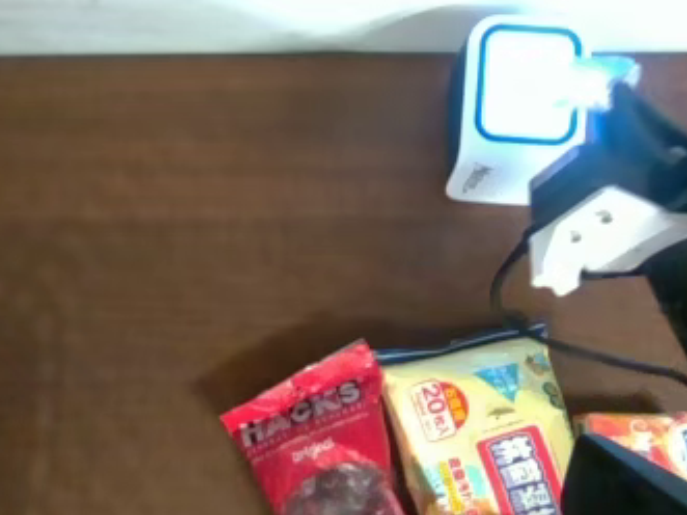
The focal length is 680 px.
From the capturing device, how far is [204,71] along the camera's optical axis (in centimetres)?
57.5

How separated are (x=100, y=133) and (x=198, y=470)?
284 mm

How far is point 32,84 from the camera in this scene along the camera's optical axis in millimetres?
549

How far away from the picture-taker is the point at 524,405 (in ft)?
1.594

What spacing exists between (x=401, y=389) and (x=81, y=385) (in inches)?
9.18

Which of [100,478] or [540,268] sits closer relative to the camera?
[540,268]

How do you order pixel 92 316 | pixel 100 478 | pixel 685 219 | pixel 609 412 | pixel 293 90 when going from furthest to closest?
1. pixel 293 90
2. pixel 609 412
3. pixel 92 316
4. pixel 100 478
5. pixel 685 219

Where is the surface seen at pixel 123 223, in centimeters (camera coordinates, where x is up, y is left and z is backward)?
(2.7, 17.8, -52.4)

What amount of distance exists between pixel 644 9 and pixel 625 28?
2.5cm

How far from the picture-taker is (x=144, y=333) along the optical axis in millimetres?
501

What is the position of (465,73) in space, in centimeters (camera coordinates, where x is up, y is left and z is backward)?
(13.7, -8.9, -51.7)

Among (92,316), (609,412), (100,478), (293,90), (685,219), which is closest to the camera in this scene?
(685,219)

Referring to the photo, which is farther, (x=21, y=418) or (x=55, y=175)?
(x=55, y=175)

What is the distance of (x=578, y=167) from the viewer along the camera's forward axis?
14.01 inches

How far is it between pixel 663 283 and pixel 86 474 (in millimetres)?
386

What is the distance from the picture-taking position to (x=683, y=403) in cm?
54.5

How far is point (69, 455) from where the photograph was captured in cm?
46.6

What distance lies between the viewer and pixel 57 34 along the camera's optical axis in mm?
541

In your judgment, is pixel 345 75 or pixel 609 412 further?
pixel 345 75

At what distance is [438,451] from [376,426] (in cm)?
4.5

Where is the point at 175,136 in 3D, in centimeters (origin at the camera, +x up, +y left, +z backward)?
(10.2, 14.2, -55.3)

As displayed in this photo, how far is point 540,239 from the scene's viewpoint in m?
0.365

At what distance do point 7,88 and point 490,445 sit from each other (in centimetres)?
48.0
